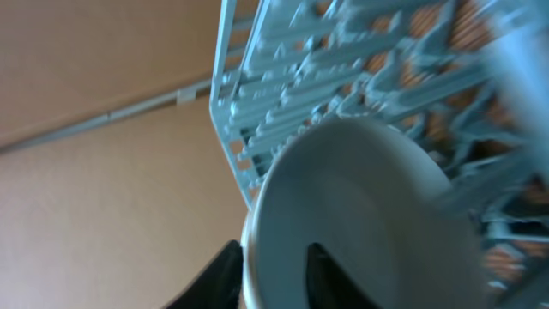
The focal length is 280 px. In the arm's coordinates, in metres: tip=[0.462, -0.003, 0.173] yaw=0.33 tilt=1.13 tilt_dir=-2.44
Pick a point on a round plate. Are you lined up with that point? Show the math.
Round plate: at (353, 181)
Spot straight below the gripper: (542, 126)
Gap right in the picture ≈ -0.030 m
Gap up in the picture ≈ -0.030 m
Picture right, in the arm's axes = (cos(yaw), sin(yaw)) = (cos(0.33), sin(0.33)) = (0.946, 0.324)
Picture up, in the arm's axes = (-sin(yaw), cos(yaw)) = (-0.324, 0.946)
Move = gap right × picture right + gap up × picture up = -0.030 × (0.946, 0.324) + (-0.030) × (-0.324, 0.946) = (-0.019, -0.038) m
New position = tip + move = (0.462, -0.003) + (-0.019, -0.038) = (0.443, -0.041) m
Distance to move = √((-0.019)² + (-0.038)²) = 0.042 m
Lined up (within 0.02 m)? 0.042 ≥ 0.02, so no
